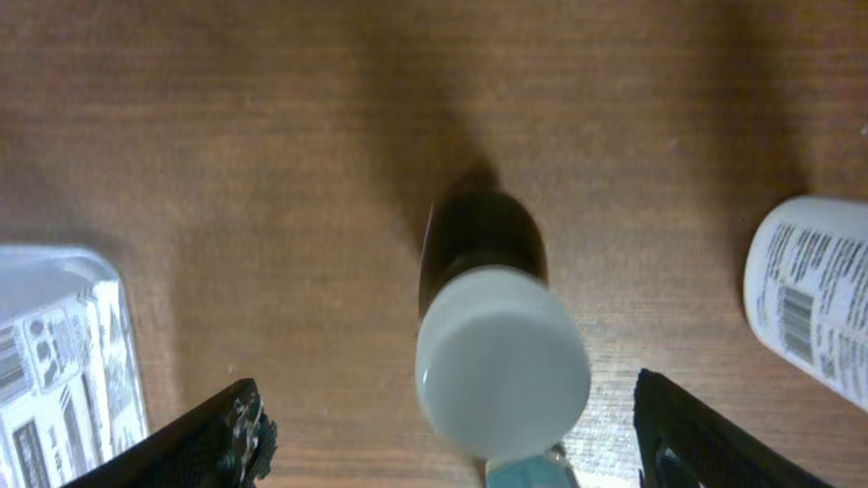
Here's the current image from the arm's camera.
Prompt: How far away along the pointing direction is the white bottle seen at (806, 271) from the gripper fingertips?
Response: 58 mm

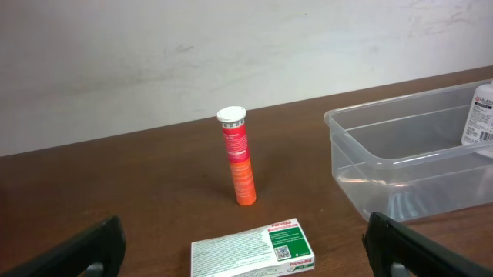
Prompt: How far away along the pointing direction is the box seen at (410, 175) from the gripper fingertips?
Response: 132 mm

